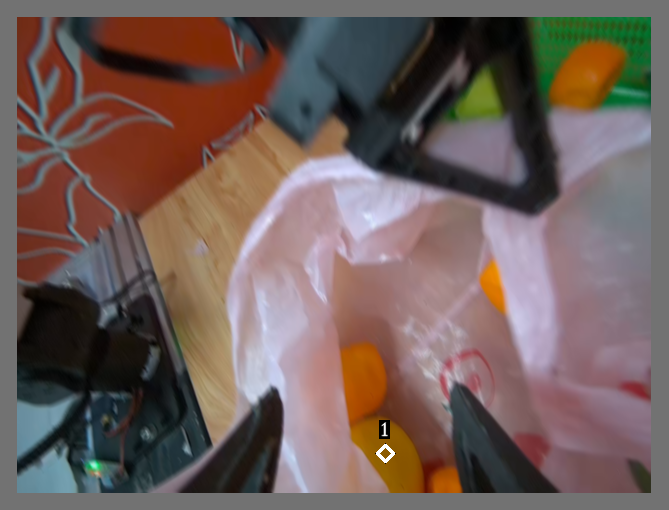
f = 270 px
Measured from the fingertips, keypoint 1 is 11.8 cm away.
